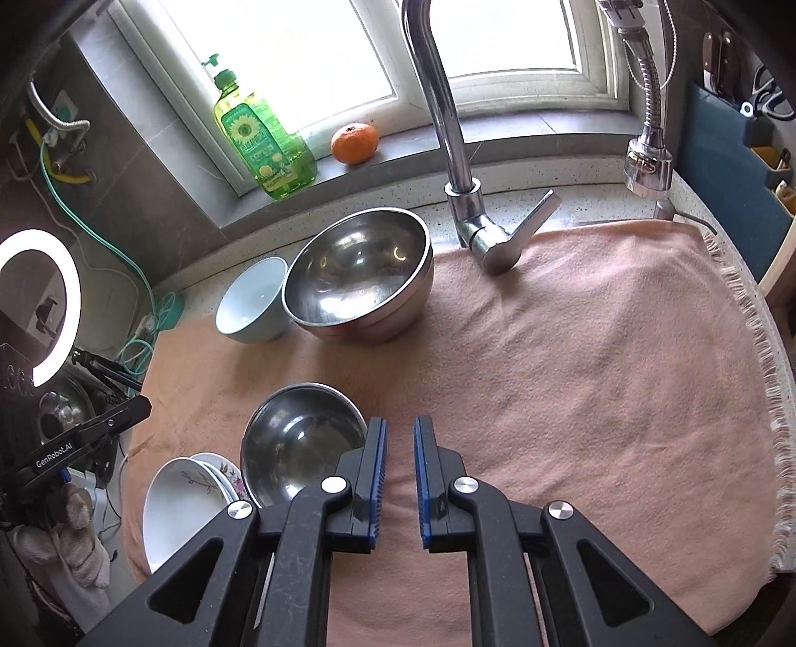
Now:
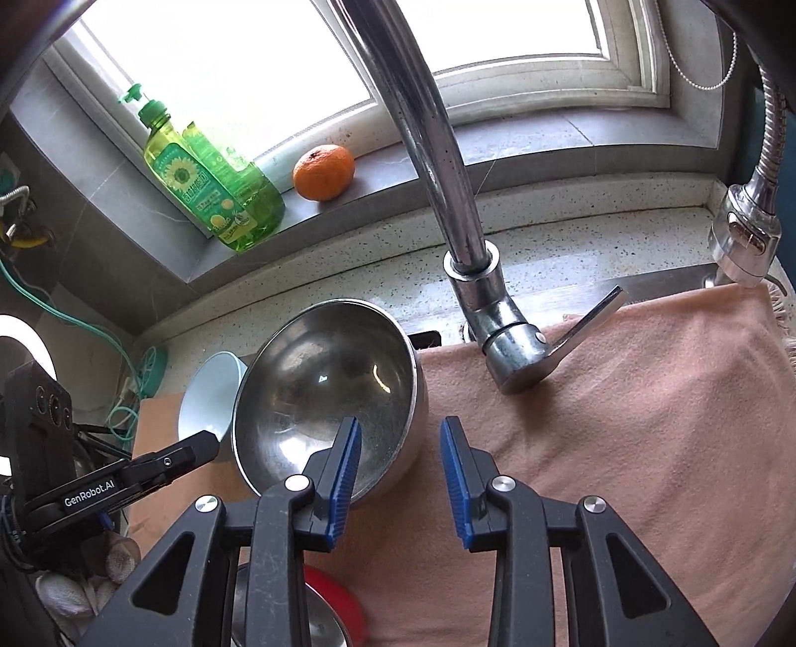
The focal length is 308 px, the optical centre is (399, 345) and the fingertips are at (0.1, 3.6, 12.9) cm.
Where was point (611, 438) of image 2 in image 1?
[564, 299]
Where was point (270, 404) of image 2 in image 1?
[316, 276]
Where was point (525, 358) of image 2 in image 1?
[496, 241]
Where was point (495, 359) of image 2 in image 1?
[478, 245]
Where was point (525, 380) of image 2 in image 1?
[499, 261]
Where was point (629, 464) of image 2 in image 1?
[581, 316]
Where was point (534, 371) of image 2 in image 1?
[503, 249]
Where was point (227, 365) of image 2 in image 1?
[271, 266]
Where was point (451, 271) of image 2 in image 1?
[449, 191]
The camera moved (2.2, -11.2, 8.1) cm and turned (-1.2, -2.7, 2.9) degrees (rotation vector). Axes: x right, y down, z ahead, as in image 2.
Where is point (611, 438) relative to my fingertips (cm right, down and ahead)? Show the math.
In image 1: (564, 299)
Lens distortion: too large to triangulate
Estimated depth ≈ 15.6 cm
Right of the camera ≈ 13.5 cm
Down from the camera ≈ 5.9 cm
From the fingertips = (right, down, depth) - fingertips = (13.5, 5.9, 15.6) - (0.1, 3.6, 12.9) = (13.4, 2.3, 2.7) cm
Between the fingers? no
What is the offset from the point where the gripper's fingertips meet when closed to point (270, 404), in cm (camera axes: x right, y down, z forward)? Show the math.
In image 1: (316, 276)
Lens distortion: small
With the camera's turn undone = (316, 276) rotated by (1.2, 2.7, -2.9) degrees = (328, 274)
Disparity in y = 274 - 404 = -130 px
Pixels from centre = 274 - 345 = -71 px
Depth = (focal length * move down - pixels from centre * move ahead) / disparity = (308 * (-11.2) - (-71) * 8.1) / (-130) = (-3449.6 - (-575.1)) / (-130) = -2874.5 / (-130) = 22.1 cm
Right of the camera ≈ -10.0 cm
Down from the camera ≈ 4.6 cm
From the fingertips = (right, down, depth) - fingertips = (-10.0, 4.6, 22.1) - (0.1, 3.6, 12.9) = (-10.1, 1.0, 9.2) cm
Between the fingers? no
